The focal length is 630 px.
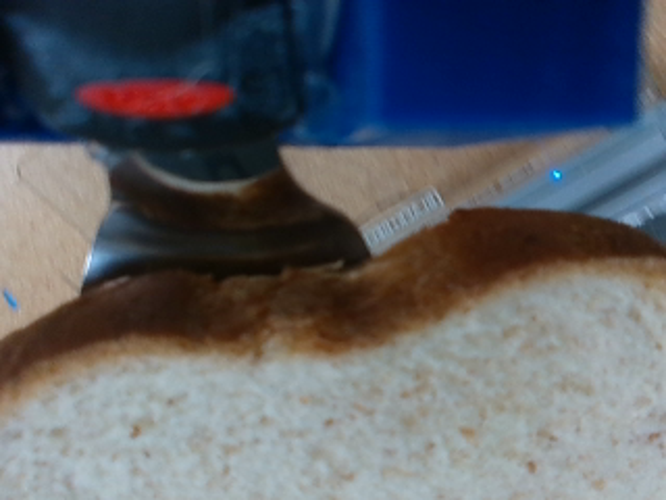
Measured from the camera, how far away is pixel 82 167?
387 mm

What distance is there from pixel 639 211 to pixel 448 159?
4.55 inches

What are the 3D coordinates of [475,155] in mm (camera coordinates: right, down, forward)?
(79, -55, 381)

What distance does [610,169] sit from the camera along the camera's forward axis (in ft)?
1.037

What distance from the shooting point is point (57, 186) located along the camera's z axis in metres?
0.393

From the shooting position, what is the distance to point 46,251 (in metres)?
0.417

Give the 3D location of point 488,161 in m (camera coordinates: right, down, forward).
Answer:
(0.087, -0.051, 0.382)

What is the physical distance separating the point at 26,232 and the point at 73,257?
0.032 meters

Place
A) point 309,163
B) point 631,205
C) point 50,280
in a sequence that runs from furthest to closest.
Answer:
point 50,280 → point 309,163 → point 631,205

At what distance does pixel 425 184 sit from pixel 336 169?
5.6cm

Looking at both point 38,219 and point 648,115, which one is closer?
point 648,115

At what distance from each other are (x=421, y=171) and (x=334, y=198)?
57 millimetres

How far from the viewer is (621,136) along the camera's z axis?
318mm

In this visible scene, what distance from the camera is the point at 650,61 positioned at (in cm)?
35.3

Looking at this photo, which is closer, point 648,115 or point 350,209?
point 648,115

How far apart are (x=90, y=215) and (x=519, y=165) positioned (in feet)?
0.873

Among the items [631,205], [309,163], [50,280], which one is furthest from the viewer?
[50,280]

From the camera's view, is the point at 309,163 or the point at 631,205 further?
the point at 309,163

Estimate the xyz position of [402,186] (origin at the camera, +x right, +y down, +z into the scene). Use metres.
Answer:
(0.037, -0.037, 0.391)

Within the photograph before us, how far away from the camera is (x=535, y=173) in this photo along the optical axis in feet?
1.071

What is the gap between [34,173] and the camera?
15.34 inches

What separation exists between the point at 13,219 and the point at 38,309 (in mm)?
69

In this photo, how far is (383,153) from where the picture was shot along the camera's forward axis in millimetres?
382
